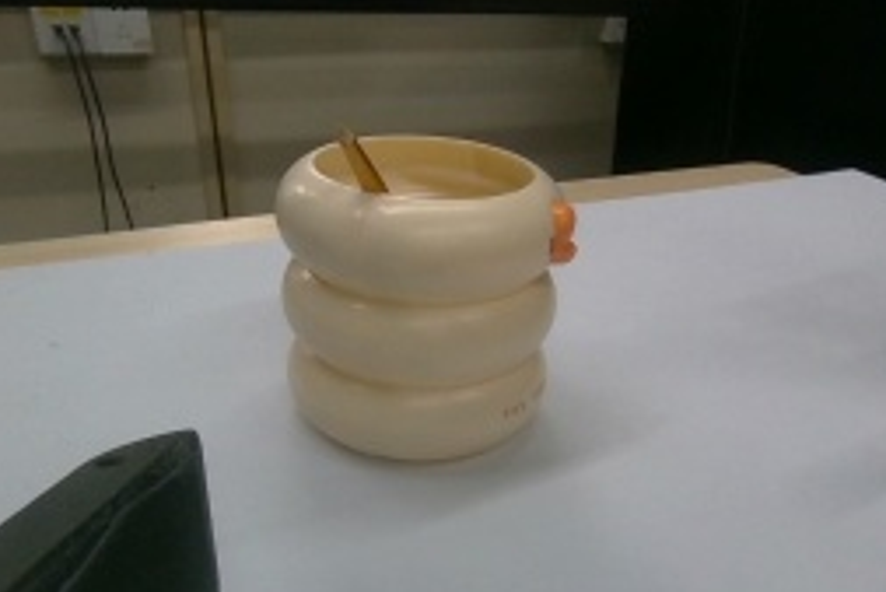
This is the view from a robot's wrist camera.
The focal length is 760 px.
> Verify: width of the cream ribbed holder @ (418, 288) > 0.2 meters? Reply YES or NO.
NO
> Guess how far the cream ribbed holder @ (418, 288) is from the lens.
0.239 meters
